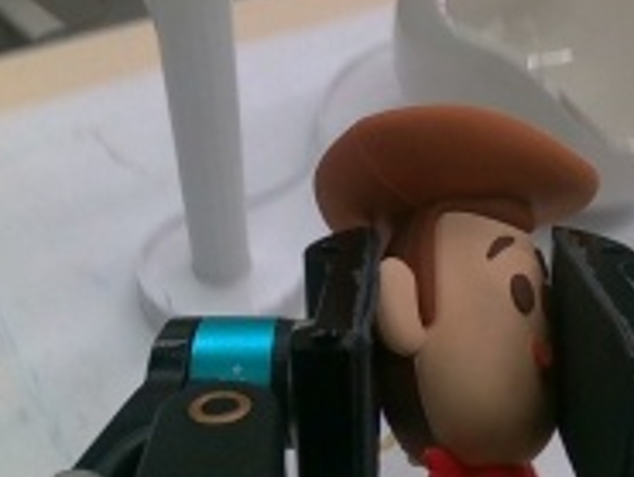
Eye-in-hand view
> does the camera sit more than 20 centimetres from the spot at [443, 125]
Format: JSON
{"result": false}
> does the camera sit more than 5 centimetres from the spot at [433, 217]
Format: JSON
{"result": true}
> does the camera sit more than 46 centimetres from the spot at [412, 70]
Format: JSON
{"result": false}
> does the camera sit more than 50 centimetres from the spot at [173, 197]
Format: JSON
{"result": false}
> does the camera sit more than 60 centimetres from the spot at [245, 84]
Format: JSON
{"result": false}
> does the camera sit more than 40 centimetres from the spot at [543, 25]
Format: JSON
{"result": false}
